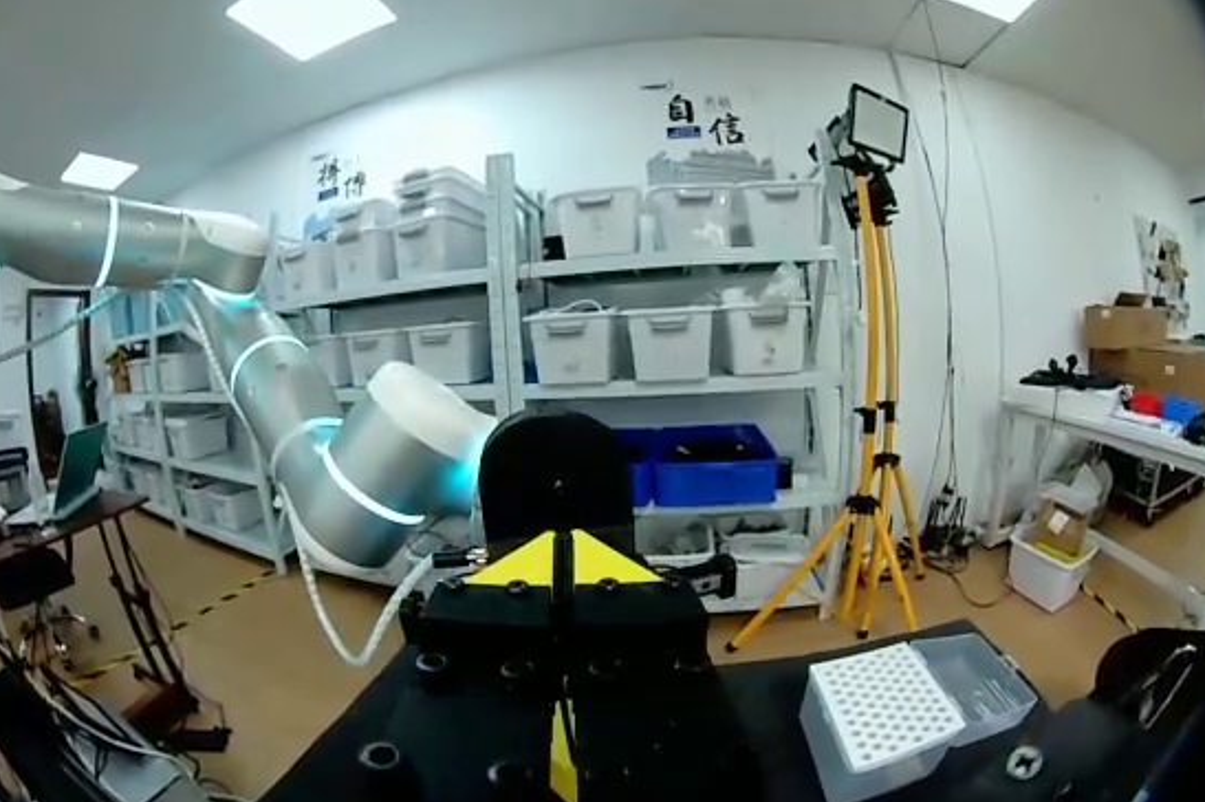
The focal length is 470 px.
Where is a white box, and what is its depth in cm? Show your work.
Location: (672, 340)
Edge pixels: (633, 343), (710, 343)
Apparent span = 710 − 633 = 77 px
True span ≈ 24.1 cm
Depth = focal length × true span / apparent span = 470 × 24.1 / 77 = 147.1 cm
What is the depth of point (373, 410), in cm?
31.0
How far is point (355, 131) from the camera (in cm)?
228.5
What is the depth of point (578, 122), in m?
2.023
